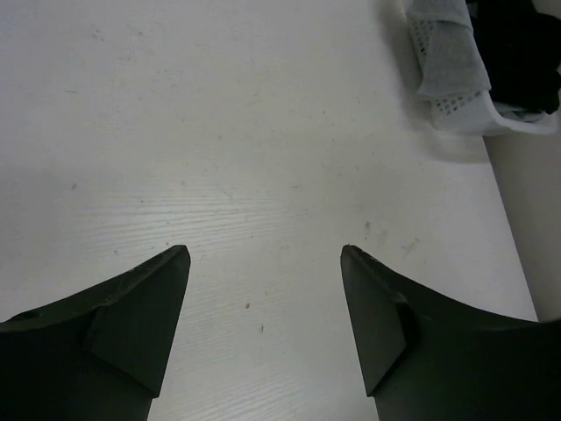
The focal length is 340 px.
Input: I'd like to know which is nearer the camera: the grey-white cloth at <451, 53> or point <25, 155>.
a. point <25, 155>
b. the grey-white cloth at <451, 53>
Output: a.
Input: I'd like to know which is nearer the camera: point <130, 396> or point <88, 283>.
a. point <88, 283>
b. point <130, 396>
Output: b.
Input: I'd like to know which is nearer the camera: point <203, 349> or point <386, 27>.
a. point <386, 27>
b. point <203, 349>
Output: b.
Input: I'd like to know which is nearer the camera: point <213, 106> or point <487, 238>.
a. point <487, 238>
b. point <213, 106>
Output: b.
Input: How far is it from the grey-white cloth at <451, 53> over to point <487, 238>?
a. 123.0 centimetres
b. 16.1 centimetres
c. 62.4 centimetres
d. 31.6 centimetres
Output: d.
